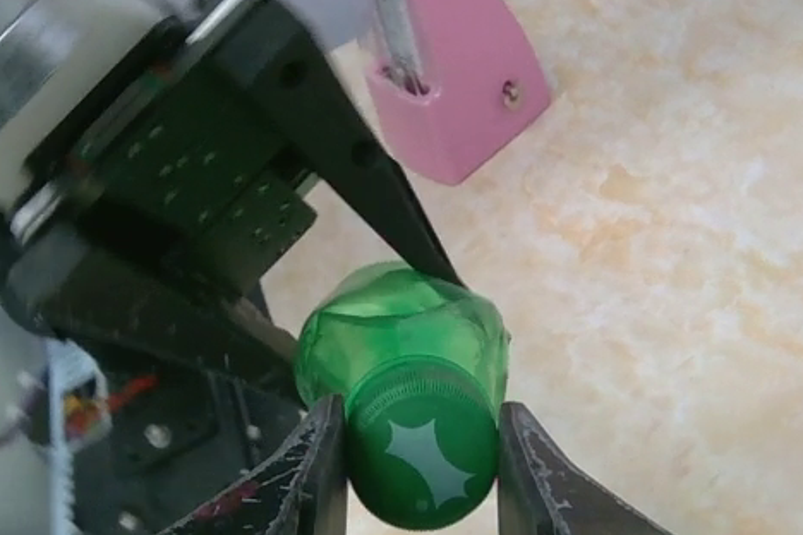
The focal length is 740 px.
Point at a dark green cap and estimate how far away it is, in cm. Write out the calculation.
Location: (419, 412)
Edges: (422, 359), (422, 528)
Size in the image = 528 - 359 = 169 px
Actual size ≈ 3.3 cm
Depth = focal length · actual size / size in the image = 740 · 3.3 / 169 = 14.4 cm
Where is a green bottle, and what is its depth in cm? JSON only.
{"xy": [404, 336], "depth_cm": 17.3}
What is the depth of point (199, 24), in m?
0.169
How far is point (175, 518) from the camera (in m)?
0.427
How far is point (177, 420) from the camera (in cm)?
46.1
